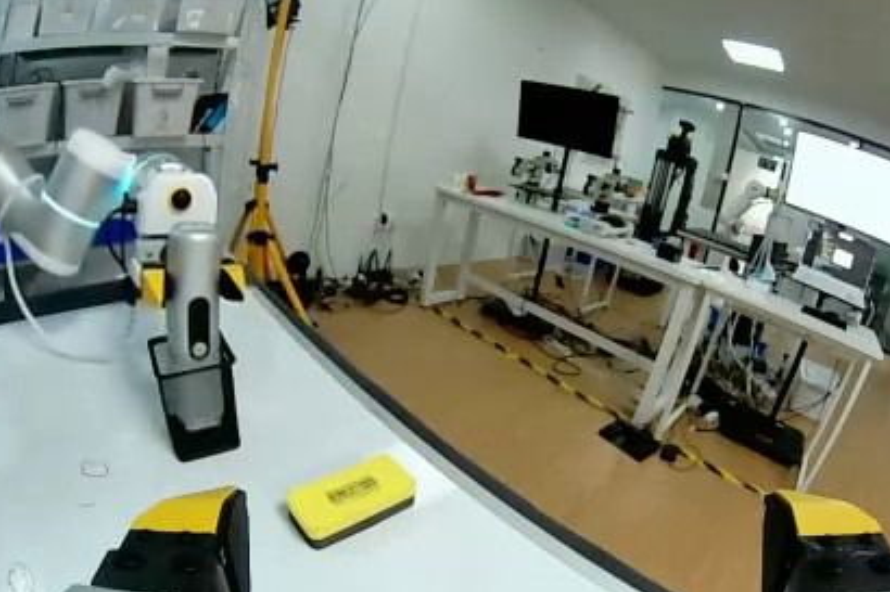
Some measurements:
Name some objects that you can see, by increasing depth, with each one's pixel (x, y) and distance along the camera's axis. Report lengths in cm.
- yellow whiteboard eraser: [328, 510]; 31.1 cm
- white table: [858, 348]; 127.5 cm
- black monitor: [582, 120]; 234.9 cm
- ceiling light panel: [765, 57]; 356.6 cm

